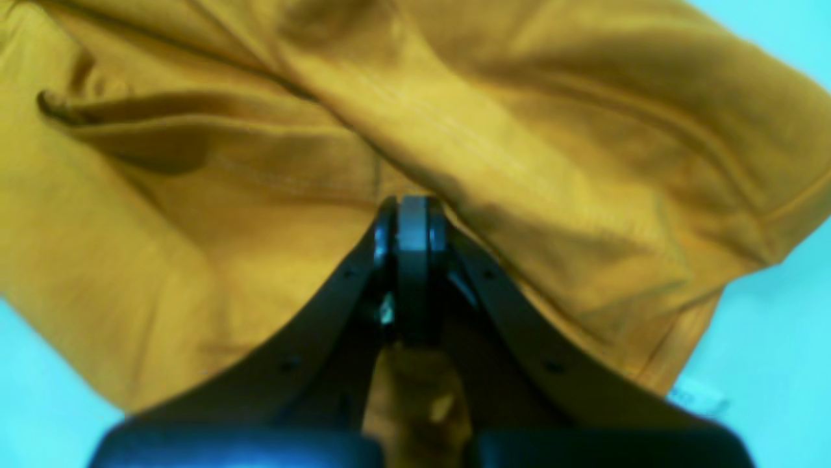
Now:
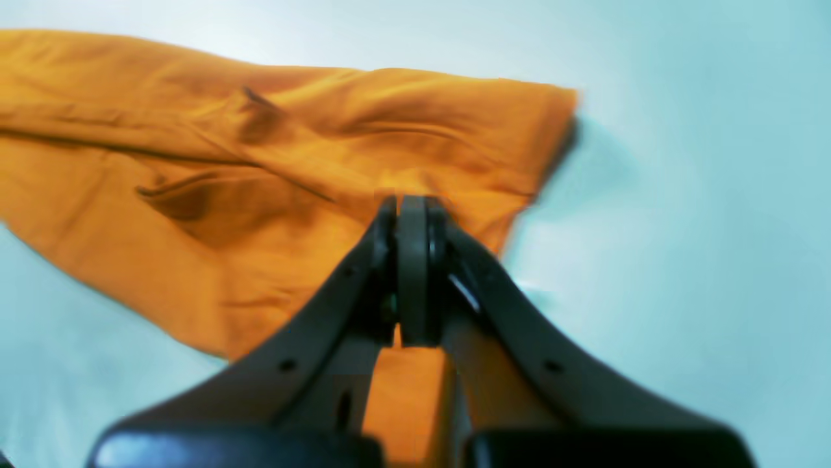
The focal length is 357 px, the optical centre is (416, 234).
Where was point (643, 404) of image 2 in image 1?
on the gripper
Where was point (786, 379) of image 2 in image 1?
out of view
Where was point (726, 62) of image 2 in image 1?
out of view
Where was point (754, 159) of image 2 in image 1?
out of view
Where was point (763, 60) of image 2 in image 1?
out of view
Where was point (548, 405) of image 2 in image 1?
on the gripper
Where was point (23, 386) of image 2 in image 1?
out of view
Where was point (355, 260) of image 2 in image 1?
on the gripper
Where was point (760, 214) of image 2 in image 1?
out of view
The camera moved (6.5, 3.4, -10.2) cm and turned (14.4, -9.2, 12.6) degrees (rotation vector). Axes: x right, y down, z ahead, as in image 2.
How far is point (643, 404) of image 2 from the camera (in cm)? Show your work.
Same point in image 1: it moves with the camera, so can't triangulate
Estimated depth ≈ 5.0 cm
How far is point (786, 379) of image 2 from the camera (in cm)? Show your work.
Same point in image 1: out of view, so can't triangulate
Estimated depth ≈ 17.9 cm
